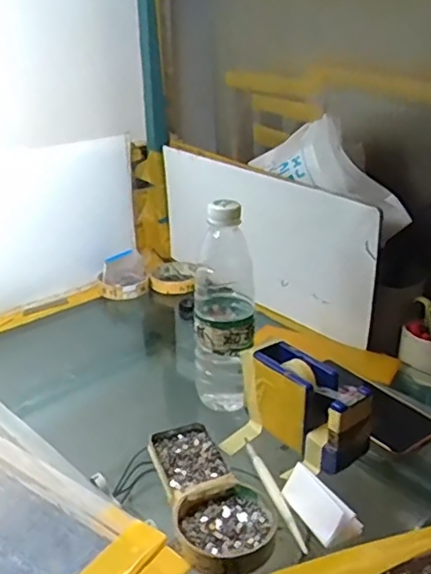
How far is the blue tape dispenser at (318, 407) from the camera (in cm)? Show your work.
Opposite edges: (254, 374), (370, 442)
Actual size ≈ 13.1 cm
Size in the image = √((370 − 254)² + (442 − 374)²) = 134 px
Focal length ≈ 580 px
Distance = focal length × actual size ÷ size in the image = 580 × 13.1 ÷ 134 = 56.7 cm
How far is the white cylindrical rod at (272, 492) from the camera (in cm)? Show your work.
Opposite edges: (247, 443), (308, 554)
Actual size ≈ 11.2 cm
Size in the image = √((308 − 247)² + (554 − 443)²) = 127 px
Distance = focal length × actual size ÷ size in the image = 580 × 11.2 ÷ 127 = 51.1 cm
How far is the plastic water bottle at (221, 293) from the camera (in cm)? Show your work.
Opposite edges: (225, 199), (224, 411)
Actual size ≈ 22.2 cm
Size in the image = √((225 − 224)² + (411 − 199)²) = 212 px
Distance = focal length × actual size ÷ size in the image = 580 × 22.2 ÷ 212 = 60.7 cm
